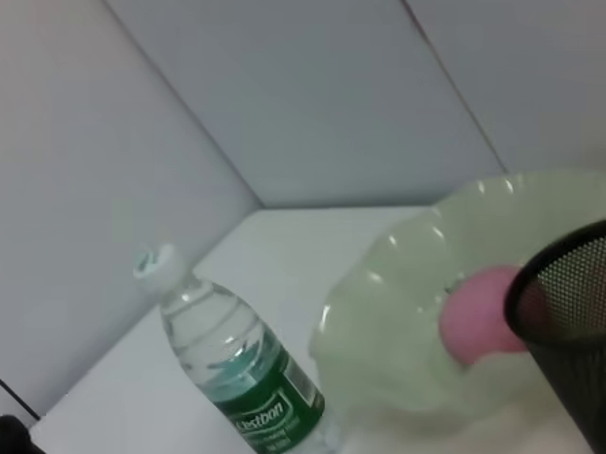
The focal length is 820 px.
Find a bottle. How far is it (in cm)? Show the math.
Position in the image: (231, 355)
Opposite edges: (201, 389), (269, 329)
Apparent span = sqrt((269 - 201)^2 + (389 - 329)^2) = 91 px
Actual span ≈ 5.7 cm
Distance = focal length * actual span / apparent span = 820 * 5.7 / 91 = 51.4 cm
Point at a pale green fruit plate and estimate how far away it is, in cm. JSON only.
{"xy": [379, 352], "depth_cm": 56.8}
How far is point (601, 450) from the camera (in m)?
0.380
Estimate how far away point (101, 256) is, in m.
0.957
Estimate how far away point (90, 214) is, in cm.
94.4
